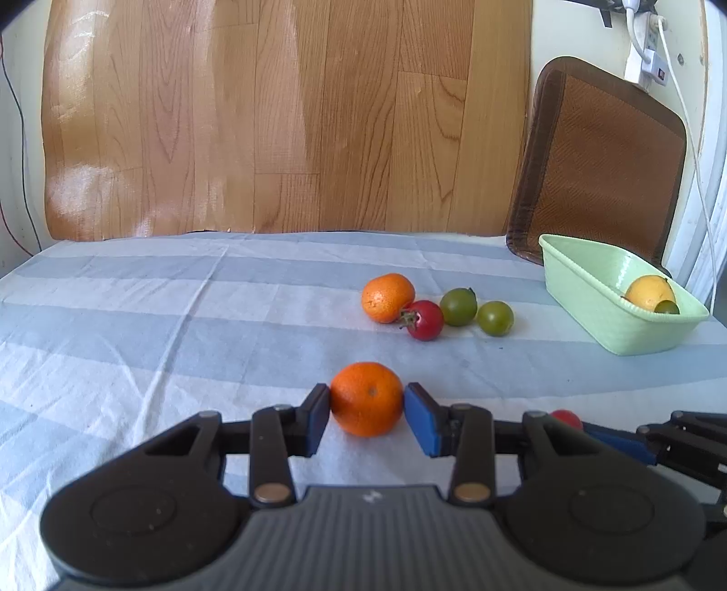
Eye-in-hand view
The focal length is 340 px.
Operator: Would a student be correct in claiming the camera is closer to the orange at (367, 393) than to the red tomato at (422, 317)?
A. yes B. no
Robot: A.
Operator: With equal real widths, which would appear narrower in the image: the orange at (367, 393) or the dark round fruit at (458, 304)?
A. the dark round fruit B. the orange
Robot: A.
